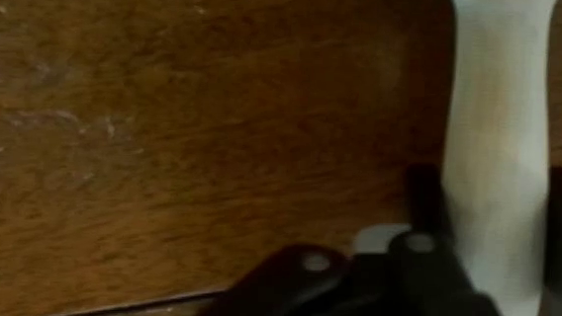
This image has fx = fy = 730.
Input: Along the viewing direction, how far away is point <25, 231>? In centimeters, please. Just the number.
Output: 18.1
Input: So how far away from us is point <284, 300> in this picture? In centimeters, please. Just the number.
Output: 11.0
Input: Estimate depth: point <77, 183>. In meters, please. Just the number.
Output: 0.179
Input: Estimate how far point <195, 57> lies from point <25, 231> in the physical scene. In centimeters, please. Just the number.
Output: 5.9
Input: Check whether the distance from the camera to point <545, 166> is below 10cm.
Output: no
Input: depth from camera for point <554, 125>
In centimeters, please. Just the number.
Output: 18.0
